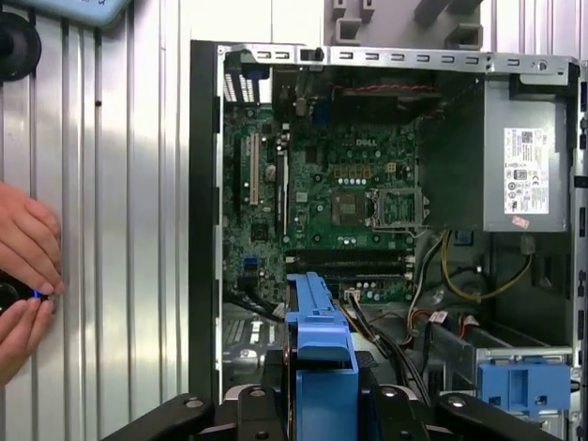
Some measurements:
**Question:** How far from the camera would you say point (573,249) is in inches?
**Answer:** About 13.0 inches

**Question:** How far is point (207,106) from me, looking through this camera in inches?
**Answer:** About 11.9 inches

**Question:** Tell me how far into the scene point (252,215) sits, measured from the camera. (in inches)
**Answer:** About 18.2 inches

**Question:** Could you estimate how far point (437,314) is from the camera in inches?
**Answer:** About 16.1 inches

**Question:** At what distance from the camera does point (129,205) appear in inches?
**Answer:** About 18.6 inches

